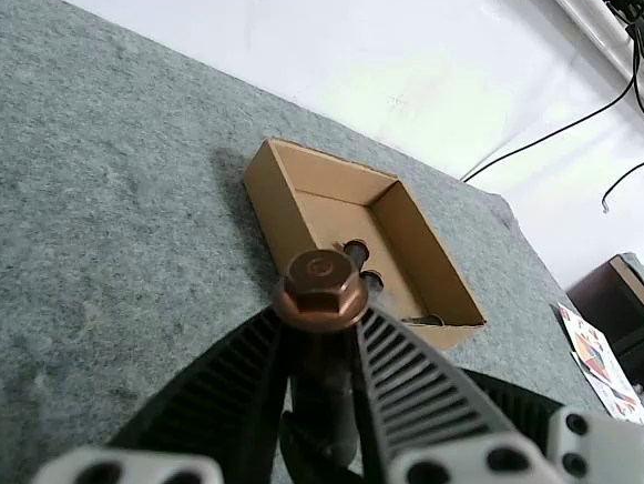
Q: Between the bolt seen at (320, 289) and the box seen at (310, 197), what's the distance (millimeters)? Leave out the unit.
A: 307
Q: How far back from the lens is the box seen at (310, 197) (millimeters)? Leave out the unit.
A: 408
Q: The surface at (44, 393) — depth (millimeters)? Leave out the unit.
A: 193
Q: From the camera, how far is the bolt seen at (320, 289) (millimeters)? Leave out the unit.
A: 105
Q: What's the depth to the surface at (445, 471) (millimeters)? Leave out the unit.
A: 70
